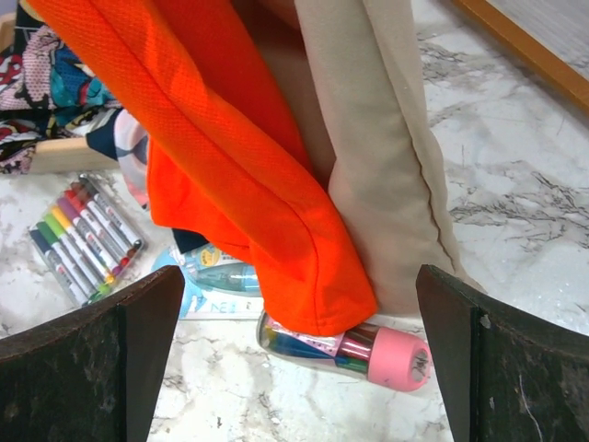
<question>Looking at this photo, what's the depth of point (345, 189), in millimeters?</question>
<answer>195</answer>
<question>How far is point (29, 312) located from point (355, 117), in millimeters?</question>
<answer>493</answer>
<question>What's the distance between point (223, 61) and point (345, 189), in millimeters?</question>
<answer>81</answer>
<question>Point (115, 246) is how far from the camera, in millimeters?</question>
<answer>443</answer>
